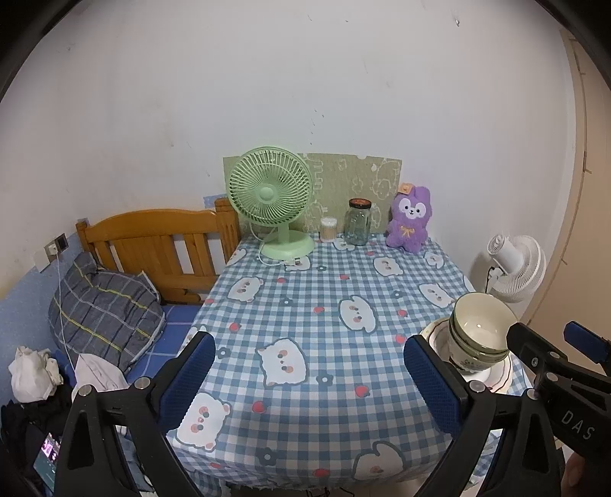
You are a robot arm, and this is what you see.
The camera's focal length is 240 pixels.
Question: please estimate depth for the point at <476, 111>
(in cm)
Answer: Roughly 54.2 cm from the viewpoint.

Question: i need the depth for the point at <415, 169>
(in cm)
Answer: Depth: 69.6 cm.

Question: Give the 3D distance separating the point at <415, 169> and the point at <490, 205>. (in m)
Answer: About 0.400 m apart.

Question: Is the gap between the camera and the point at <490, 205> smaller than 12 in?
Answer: No.

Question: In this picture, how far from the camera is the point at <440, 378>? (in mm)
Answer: Around 73 mm.

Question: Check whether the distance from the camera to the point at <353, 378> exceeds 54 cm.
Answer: No.

